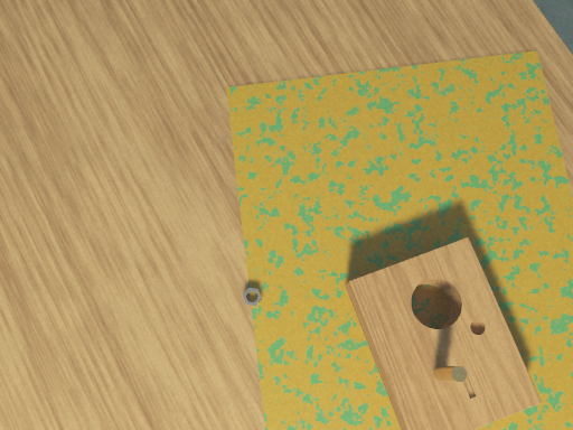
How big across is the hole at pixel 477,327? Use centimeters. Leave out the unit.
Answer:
1
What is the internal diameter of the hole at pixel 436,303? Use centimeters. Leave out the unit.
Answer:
4
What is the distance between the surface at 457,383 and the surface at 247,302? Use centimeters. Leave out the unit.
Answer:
16
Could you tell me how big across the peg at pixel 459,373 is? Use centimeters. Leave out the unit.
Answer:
1
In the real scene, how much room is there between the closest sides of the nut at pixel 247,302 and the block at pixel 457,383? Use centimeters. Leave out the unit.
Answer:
7
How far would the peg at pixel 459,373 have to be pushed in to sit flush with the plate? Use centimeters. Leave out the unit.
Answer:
5
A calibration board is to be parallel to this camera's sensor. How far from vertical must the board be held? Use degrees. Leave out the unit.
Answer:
76
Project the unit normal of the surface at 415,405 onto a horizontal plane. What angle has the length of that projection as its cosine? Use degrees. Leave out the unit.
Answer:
90
